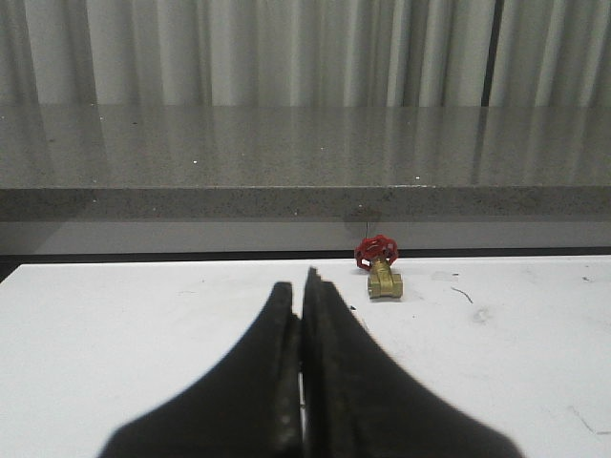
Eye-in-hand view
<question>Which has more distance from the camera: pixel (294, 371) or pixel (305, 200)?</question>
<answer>pixel (305, 200)</answer>
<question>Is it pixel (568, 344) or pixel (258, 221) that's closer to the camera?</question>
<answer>pixel (568, 344)</answer>
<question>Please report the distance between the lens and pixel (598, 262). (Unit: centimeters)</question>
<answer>58.0</answer>
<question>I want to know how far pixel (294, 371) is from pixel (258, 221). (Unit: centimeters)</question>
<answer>49.0</answer>
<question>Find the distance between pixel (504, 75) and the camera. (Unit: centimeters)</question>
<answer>115.6</answer>
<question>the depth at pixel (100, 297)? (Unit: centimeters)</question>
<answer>49.6</answer>
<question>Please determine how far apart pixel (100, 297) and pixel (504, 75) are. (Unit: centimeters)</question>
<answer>105.0</answer>
